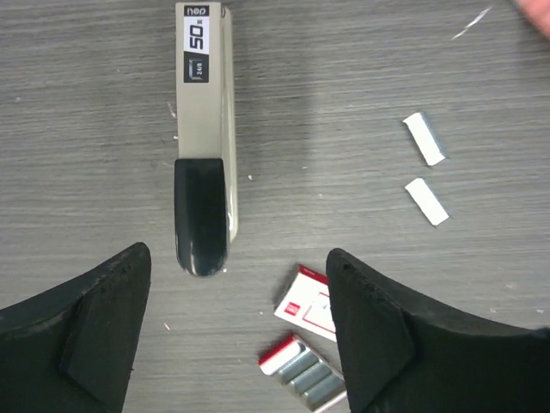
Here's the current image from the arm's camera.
the spot at column 476, row 47-to-spot at column 67, row 265 depth gap: 3.5 cm.
range the spot at column 280, row 184 to the spot at column 383, row 243: 8.6 cm.
depth reading for the spot at column 80, row 122: 23.4 cm.
range to the spot at column 527, row 169: 25.8 cm.
the spot at column 239, row 213 camera range: 25.9 cm.
